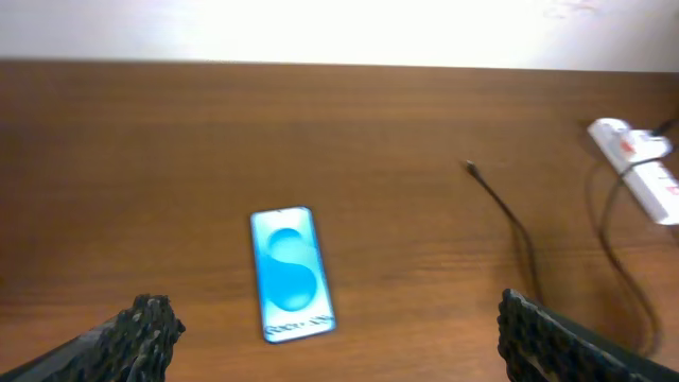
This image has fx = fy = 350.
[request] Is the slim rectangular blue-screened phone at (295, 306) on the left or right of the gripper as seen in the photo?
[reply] Left.
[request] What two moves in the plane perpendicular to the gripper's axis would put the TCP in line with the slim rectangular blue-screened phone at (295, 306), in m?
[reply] Left by 0.049 metres, down by 0.205 metres.
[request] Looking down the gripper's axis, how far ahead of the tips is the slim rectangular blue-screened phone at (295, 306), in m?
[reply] Approximately 0.211 metres.
